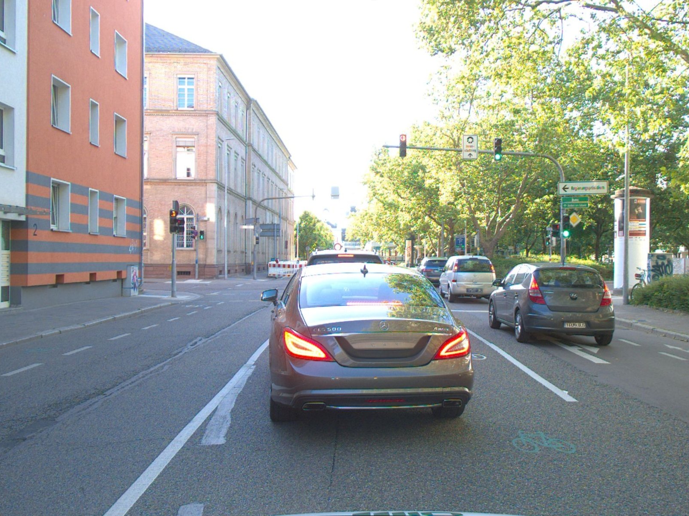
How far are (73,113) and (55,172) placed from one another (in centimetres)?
214

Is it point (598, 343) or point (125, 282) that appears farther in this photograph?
point (125, 282)

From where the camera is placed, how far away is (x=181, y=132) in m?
44.5

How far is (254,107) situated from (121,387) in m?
51.1

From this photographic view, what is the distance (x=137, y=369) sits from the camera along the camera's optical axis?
387 inches

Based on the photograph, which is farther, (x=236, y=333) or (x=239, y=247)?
(x=239, y=247)

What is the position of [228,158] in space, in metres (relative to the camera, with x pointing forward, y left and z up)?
(49.75, 8.26, 6.74)

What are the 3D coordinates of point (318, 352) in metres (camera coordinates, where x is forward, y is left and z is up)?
(5.69, 0.22, -0.74)

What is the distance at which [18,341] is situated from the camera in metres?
12.9

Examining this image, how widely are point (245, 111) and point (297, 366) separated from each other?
52.1 m

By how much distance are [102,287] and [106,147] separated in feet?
14.8

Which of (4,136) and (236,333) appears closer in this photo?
(236,333)

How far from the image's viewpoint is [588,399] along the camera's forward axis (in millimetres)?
7457

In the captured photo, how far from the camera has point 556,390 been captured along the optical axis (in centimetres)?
813

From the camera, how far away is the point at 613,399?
7.64 metres

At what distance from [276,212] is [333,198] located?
1135 inches

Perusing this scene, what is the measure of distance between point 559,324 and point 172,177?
3606 cm

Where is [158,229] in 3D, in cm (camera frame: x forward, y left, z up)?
(4453, 1178, 174)

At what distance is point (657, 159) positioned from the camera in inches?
1839

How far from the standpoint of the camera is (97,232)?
2304 cm

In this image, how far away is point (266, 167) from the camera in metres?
67.0

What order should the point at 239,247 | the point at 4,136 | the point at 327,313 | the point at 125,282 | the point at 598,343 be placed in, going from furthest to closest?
the point at 239,247, the point at 125,282, the point at 4,136, the point at 598,343, the point at 327,313

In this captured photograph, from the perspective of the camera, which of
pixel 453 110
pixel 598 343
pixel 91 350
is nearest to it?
pixel 91 350
